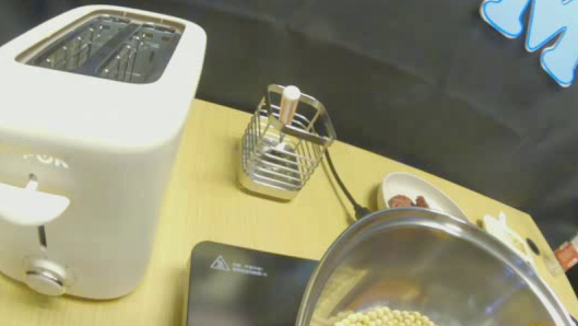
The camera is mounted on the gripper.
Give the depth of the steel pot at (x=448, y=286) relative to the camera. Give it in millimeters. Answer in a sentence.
Relative to the camera, the steel pot at (x=448, y=286) sits at a depth of 253 millimetres.
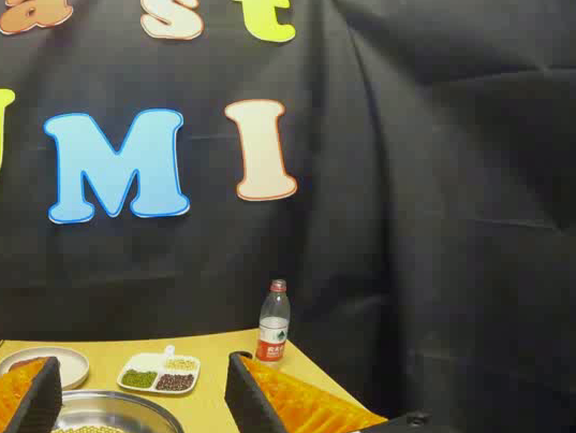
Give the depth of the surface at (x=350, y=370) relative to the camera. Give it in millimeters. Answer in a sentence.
Relative to the camera, the surface at (x=350, y=370) sits at a depth of 1049 millimetres.
